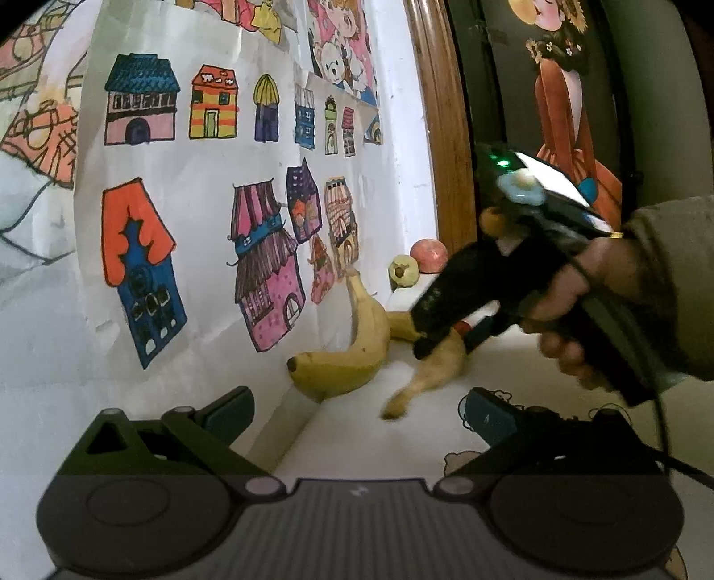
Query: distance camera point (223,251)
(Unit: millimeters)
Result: Around 174 mm.
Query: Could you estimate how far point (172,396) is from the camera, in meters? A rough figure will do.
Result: Depth: 0.14 m.
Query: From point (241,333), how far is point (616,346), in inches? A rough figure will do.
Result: My estimate is 8 in.
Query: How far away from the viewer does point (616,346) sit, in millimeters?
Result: Looks like 130 mm.
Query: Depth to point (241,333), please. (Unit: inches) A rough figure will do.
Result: The depth is 8 in.
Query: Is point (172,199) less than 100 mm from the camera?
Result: No
